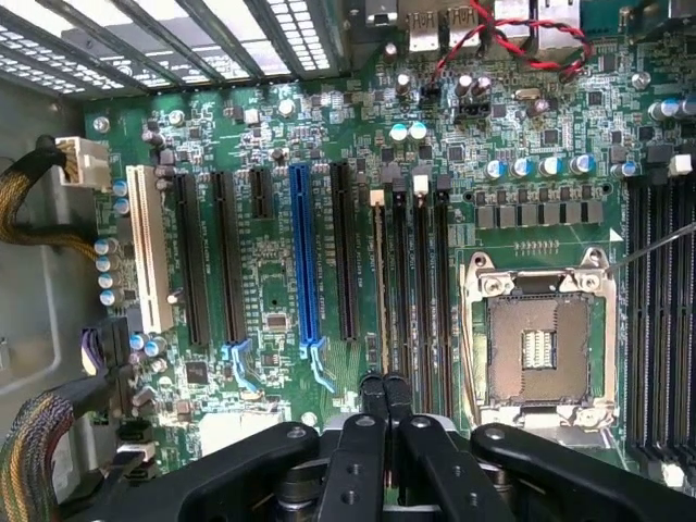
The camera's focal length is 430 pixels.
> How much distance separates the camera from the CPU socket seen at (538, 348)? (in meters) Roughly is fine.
That's 0.22 meters.
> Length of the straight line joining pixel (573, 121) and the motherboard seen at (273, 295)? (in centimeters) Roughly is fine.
Straight line: 17 centimeters.
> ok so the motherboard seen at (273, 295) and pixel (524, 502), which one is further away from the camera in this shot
The motherboard seen at (273, 295) is farther.
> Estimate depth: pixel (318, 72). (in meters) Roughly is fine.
About 0.21 meters from the camera.
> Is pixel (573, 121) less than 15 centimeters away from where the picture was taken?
no
